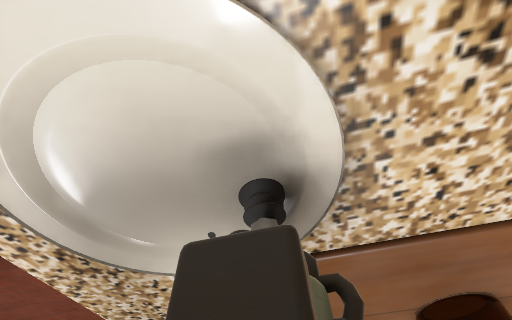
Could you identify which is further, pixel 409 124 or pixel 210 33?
pixel 409 124

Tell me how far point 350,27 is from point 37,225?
0.169m

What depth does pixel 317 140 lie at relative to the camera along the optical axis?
10.4 cm

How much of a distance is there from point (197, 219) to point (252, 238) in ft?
0.273

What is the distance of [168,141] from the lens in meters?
0.108

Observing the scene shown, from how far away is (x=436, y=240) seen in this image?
16.1 centimetres

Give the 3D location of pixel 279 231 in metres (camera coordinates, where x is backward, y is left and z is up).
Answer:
(-0.063, -0.006, -0.018)

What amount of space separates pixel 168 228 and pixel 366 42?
0.426 ft

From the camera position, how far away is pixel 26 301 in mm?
2232

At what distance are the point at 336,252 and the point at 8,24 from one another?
18.6cm

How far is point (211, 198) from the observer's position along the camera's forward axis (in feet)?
0.427

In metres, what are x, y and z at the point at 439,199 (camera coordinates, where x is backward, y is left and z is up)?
(-0.144, -0.102, -0.022)

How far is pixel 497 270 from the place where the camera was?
187 millimetres

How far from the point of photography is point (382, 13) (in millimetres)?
85

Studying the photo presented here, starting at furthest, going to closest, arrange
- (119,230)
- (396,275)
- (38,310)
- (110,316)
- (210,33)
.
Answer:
(38,310) → (110,316) → (396,275) → (119,230) → (210,33)

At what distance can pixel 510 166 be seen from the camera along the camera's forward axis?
0.130 metres

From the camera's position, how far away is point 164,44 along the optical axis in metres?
0.080

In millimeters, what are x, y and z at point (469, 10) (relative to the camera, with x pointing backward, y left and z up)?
(-85, -70, 49)

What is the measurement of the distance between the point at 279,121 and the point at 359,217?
0.088 m

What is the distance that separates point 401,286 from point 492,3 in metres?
0.190

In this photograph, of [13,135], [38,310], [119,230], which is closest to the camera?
[13,135]

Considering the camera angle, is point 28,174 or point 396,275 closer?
point 28,174

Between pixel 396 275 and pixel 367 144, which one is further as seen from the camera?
pixel 396 275
